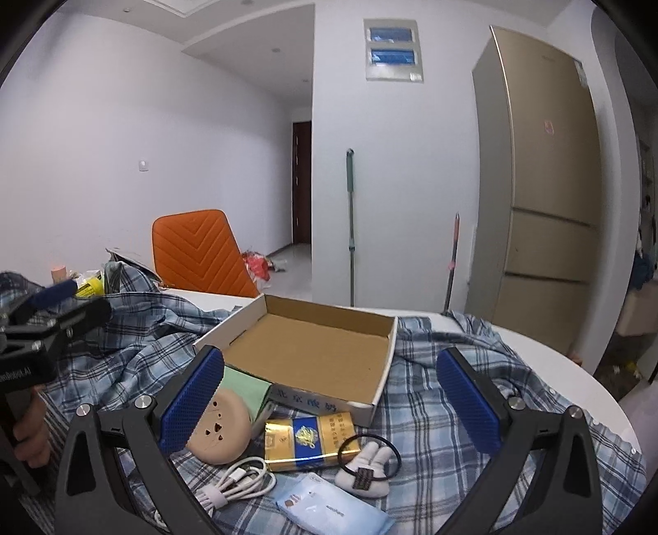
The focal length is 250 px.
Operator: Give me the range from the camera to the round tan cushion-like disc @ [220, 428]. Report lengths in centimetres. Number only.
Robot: 19.3
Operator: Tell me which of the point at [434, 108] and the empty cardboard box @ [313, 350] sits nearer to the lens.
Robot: empty cardboard box @ [313, 350]
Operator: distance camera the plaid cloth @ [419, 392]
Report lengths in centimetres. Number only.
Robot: 27.7
